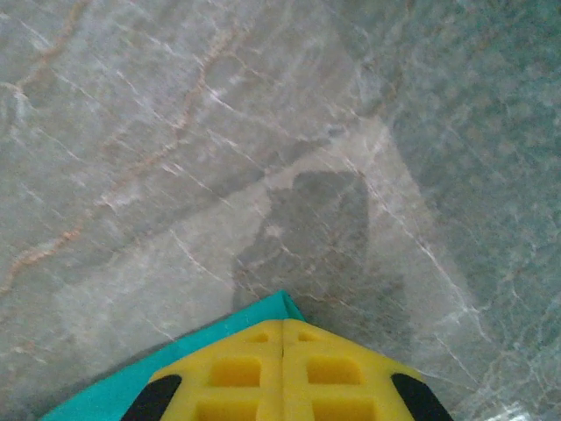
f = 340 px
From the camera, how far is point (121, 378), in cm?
10.4
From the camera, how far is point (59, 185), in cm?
10.9
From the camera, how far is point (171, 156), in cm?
10.6
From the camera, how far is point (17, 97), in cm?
11.0
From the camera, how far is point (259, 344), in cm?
7.6
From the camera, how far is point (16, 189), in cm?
11.0
